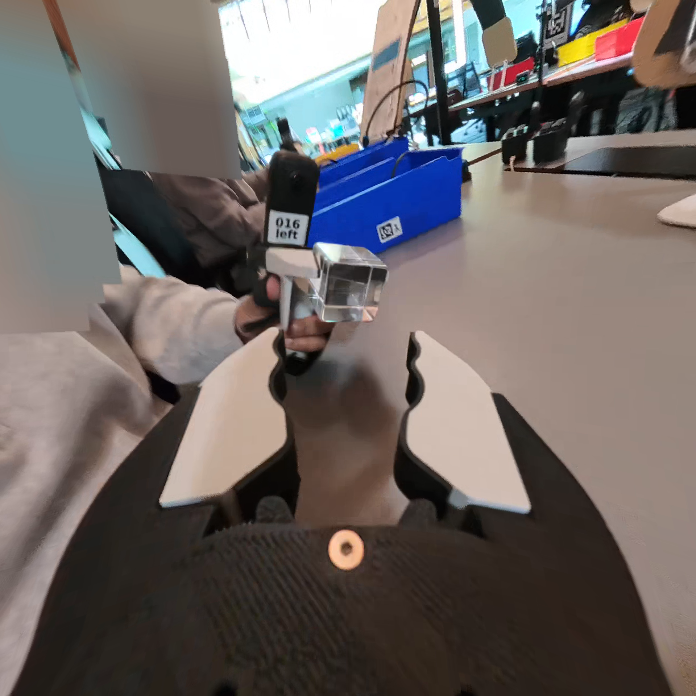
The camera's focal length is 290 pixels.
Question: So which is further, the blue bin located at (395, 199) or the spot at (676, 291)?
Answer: blue bin located at (395, 199)

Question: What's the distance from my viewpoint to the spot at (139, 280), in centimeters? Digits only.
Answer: 37.6

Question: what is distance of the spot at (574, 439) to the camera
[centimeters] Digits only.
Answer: 17.7

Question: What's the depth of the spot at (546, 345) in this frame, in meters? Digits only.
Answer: 0.238

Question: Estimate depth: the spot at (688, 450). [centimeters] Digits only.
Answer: 15.3

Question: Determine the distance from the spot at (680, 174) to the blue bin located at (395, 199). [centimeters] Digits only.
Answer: 35.8

